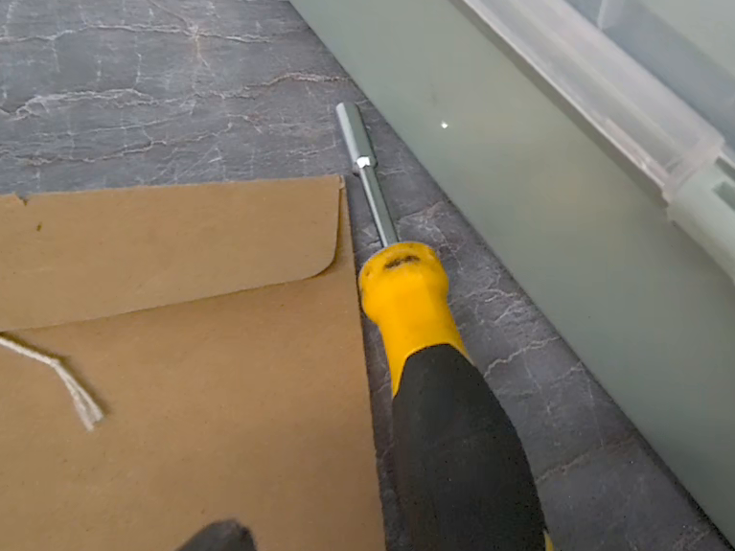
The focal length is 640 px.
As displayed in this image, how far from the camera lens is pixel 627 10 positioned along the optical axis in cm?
11.5

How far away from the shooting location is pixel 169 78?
0.897 feet

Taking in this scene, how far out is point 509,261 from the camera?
202mm

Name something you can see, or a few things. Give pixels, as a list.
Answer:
- yellow-and-black screwdriver (452,439)

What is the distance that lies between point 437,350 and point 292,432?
0.162 feet

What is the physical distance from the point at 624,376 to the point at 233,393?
0.117 m

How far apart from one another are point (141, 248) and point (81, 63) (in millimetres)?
83

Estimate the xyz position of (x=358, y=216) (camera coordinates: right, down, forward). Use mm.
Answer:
(-1, -21, 245)

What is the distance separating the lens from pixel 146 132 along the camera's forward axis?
0.860 ft

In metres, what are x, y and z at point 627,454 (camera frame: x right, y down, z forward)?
(0.084, 0.055, 0.202)

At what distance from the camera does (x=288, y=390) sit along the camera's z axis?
0.216 m

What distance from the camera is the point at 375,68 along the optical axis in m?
0.232

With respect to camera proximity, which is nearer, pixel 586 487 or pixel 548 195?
pixel 548 195

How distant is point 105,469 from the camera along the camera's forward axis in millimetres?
209

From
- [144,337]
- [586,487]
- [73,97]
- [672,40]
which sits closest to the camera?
[672,40]

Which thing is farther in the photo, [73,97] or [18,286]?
[73,97]

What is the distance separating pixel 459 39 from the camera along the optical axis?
156 mm

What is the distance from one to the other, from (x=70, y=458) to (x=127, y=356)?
28 millimetres
